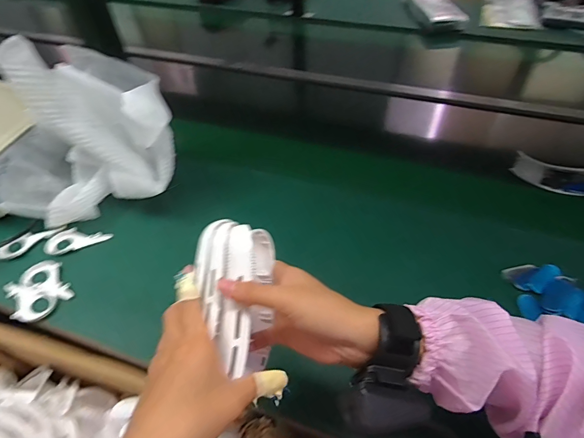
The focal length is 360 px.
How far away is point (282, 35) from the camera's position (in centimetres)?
141.0

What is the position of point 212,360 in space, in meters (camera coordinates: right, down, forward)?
(-0.061, 0.108, 0.275)

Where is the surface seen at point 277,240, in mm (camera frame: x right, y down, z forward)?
(-31, 48, 774)

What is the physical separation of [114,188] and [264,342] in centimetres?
40.2

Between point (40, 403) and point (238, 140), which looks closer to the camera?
point (40, 403)

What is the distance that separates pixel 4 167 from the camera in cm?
60.8

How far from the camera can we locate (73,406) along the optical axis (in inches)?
17.49

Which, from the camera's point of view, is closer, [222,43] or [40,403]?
[40,403]

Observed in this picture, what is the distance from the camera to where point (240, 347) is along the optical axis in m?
0.300

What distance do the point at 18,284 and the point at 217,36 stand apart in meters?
1.351

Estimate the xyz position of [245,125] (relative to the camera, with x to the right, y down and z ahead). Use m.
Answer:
(-0.212, -0.430, 1.653)

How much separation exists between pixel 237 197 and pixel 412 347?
1.809 ft

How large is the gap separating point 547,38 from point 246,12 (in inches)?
41.09

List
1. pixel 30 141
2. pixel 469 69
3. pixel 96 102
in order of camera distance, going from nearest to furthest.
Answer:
pixel 96 102 → pixel 30 141 → pixel 469 69

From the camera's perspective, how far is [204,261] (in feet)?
1.063

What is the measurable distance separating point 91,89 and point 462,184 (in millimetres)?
673

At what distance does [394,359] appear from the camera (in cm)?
27.9

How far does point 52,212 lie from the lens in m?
0.587

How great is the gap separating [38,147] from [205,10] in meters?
1.066

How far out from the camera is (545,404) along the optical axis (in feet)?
0.917

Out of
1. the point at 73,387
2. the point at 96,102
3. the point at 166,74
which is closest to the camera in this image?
the point at 73,387

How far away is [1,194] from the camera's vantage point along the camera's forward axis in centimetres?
60.7

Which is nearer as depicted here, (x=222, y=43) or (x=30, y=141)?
(x=30, y=141)
